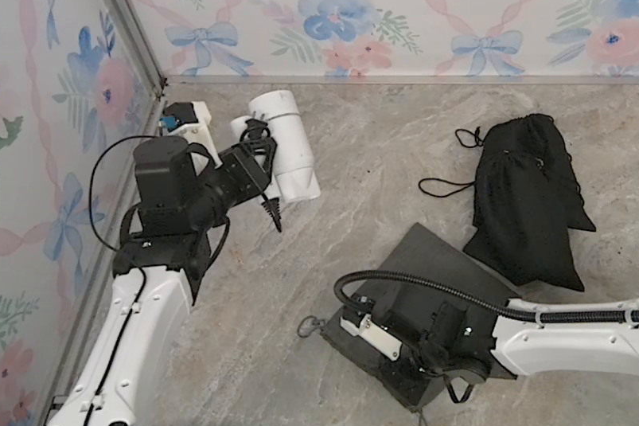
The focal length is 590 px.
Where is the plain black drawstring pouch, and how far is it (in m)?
(544, 144), 1.026 m
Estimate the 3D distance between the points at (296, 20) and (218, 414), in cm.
69.6
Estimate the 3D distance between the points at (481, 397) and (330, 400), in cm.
21.2
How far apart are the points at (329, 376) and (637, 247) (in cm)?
53.8
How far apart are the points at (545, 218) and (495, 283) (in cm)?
13.3
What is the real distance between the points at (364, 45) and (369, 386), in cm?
64.6
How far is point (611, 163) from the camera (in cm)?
110.6
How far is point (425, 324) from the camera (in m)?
0.66
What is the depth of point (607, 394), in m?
0.85
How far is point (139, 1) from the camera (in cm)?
111.1
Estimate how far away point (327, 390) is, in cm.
84.7
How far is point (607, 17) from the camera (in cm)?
115.0
